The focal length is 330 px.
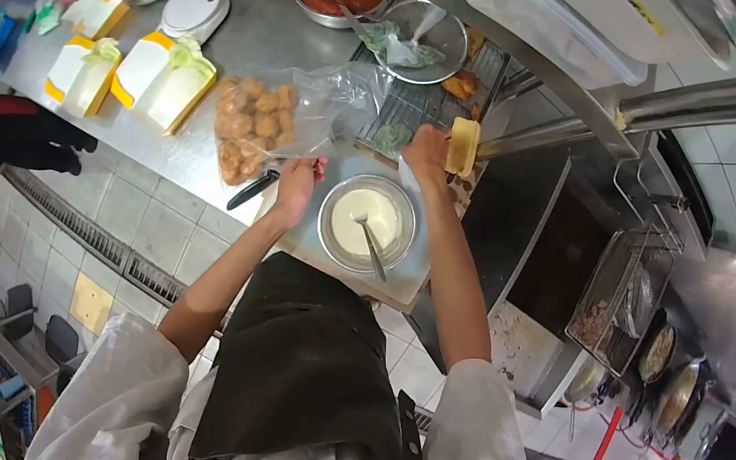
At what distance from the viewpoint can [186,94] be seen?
1.870ft

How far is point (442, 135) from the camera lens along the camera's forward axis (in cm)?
55.2

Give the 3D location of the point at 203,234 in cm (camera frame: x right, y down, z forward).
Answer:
(-77.6, 0.5, 141.7)

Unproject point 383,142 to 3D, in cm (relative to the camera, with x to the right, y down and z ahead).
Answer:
(2.9, -15.9, 57.9)

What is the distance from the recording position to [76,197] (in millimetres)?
1328

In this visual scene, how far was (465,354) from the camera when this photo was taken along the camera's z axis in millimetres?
383

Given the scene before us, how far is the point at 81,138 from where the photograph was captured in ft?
4.050

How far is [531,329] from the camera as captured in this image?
0.800 m

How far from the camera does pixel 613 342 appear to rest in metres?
0.944

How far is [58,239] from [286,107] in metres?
1.798

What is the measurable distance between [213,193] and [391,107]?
0.403 metres

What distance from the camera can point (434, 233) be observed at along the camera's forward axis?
1.543ft

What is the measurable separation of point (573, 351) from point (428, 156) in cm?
76.8

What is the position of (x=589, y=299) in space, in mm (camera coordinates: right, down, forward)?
(560, 154, 671)

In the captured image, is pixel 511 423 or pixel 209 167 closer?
pixel 511 423

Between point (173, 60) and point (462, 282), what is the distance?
2.282 ft

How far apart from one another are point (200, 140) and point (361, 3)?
424 millimetres

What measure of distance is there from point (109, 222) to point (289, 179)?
5.171 ft

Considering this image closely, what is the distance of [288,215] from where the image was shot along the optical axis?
47.0cm
